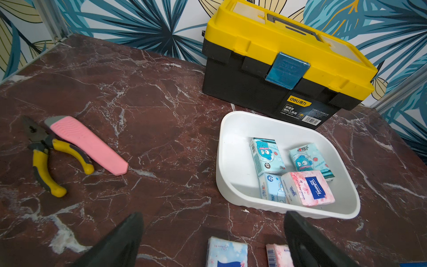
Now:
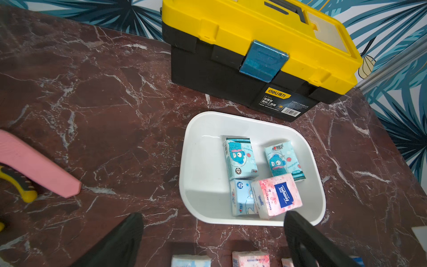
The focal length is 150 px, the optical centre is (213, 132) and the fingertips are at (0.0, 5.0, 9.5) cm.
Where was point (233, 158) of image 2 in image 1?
[261, 154]
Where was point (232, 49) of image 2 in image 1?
[260, 59]
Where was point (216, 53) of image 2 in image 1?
[246, 64]
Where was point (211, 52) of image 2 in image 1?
[241, 63]
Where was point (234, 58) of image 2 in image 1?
[261, 67]
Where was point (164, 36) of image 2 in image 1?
[205, 51]
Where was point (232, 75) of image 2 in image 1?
[258, 84]
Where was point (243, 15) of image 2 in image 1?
[271, 32]
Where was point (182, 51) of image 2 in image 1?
[217, 63]
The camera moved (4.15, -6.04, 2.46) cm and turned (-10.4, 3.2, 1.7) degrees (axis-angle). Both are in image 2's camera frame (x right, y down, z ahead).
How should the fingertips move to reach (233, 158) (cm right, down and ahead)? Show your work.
In image 1: (261, 154)
Lens distortion: small
Corrected for the turn = (261, 154) rotated by (10.4, -3.2, -1.7) degrees = (252, 125)
Shift in y = 125 - 158 = -33 px
Pixels from centre = 125 - 132 = -7 px
Depth = (focal length * move down - pixels from centre * move ahead) / shift = (150 * (-6.04) - (-7) * 2.46) / (-33) = (-906 - (-17.22)) / (-33) = -888.78 / (-33) = 26.9 cm
Right of the camera ≈ 3.6 cm
Down from the camera ≈ 4.3 cm
From the fingertips = (right, down, depth) - fingertips = (3.6, 4.3, 26.9) - (0.0, 5.0, 9.5) = (3.6, -0.7, 17.4) cm
Would closing now pinch that exact spot? no
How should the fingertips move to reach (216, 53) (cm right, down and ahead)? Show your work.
In image 1: (246, 64)
Lens distortion: small
Corrected for the turn = (246, 64) rotated by (10.4, -3.2, -1.7) degrees = (238, 28)
Shift in y = 28 - 53 = -25 px
Pixels from centre = 28 - 132 = -104 px
Depth = (focal length * move down - pixels from centre * move ahead) / shift = (150 * (-6.04) - (-104) * 2.46) / (-25) = (-906 - (-255.84)) / (-25) = -650.16 / (-25) = 26.0 cm
Right of the camera ≈ 0.6 cm
Down from the camera ≈ -12.9 cm
From the fingertips = (right, down, depth) - fingertips = (0.6, -12.9, 26.0) - (0.0, 5.0, 9.5) = (0.6, -17.9, 16.5) cm
Would closing now pinch that exact spot? no
